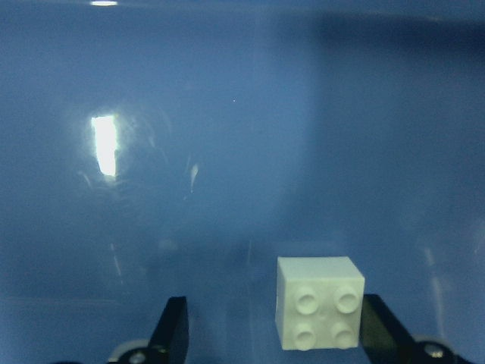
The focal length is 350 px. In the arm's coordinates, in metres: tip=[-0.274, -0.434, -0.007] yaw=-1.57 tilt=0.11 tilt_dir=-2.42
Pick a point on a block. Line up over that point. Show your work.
Block: pixel (319, 290)
Spot straight below the gripper: (271, 309)
Gap right in the picture ~ 0.017 m
Gap up in the picture ~ 0.019 m
Picture right, in the arm's axes = (cos(yaw), sin(yaw)) = (cos(-1.57), sin(-1.57)) = (0.001, -1.000)
Picture up, in the arm's axes = (-sin(yaw), cos(yaw)) = (1.000, 0.001)
Move = gap right * picture right + gap up * picture up = 0.017 * (0.001, -1.000) + 0.019 * (1.000, 0.001) = (0.019, -0.017) m
Target = tip + move = (-0.274, -0.434) + (0.019, -0.017) = (-0.255, -0.451) m
Length of the move = sqrt(0.019**2 + (-0.017)**2) = 0.025 m
Lined up already (within 0.02 m)? 0.025 >= 0.02, so no
